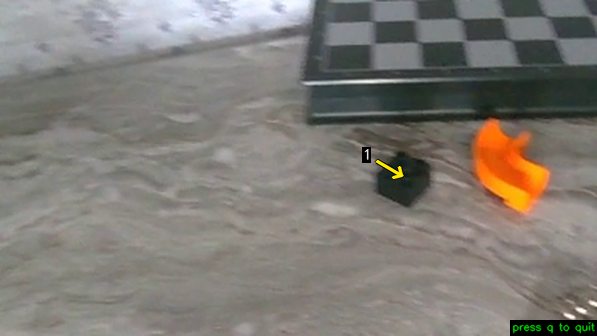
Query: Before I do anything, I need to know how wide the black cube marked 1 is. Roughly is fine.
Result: 4 centimeters
